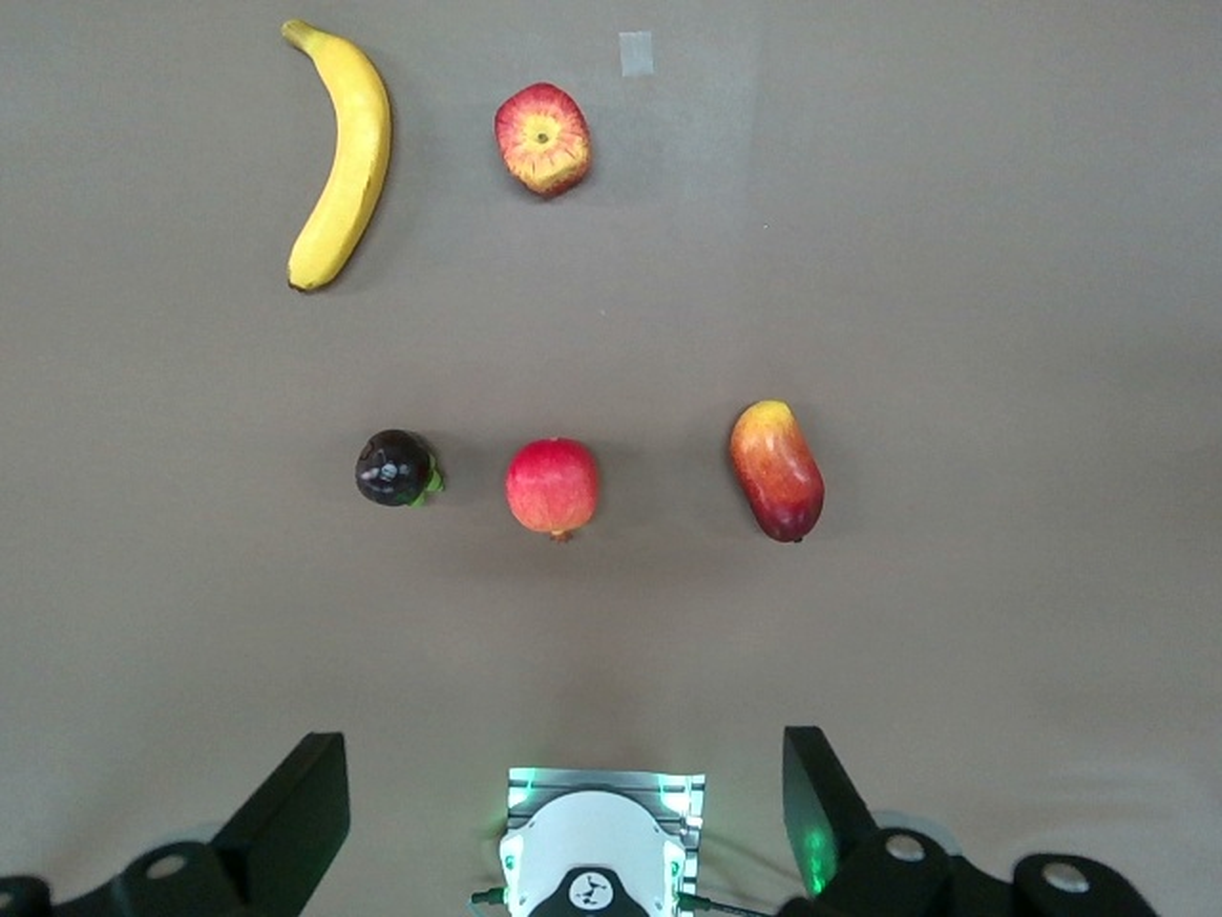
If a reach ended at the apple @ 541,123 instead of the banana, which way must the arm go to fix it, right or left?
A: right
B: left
B
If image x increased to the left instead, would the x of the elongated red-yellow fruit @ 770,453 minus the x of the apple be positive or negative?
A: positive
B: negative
B
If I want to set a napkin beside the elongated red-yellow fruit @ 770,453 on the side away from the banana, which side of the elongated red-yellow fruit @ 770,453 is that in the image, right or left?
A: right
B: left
A
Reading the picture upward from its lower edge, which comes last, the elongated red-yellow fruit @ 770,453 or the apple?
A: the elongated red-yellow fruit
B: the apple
B
